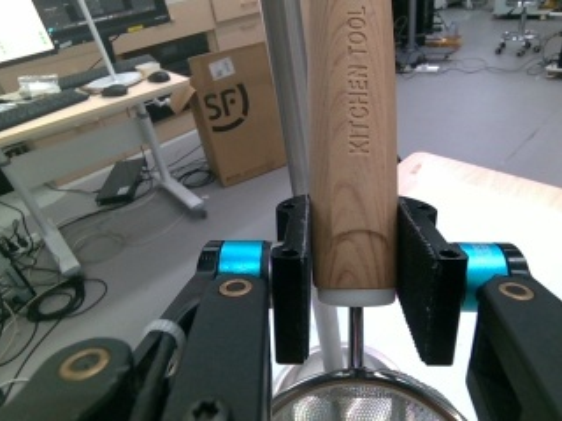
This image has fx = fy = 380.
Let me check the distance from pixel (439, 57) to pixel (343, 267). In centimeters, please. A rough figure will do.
around 396 cm
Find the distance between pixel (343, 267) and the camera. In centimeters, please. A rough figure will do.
around 10 cm
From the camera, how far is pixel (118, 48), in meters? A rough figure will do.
around 2.26 m
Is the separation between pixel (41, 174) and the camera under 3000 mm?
yes
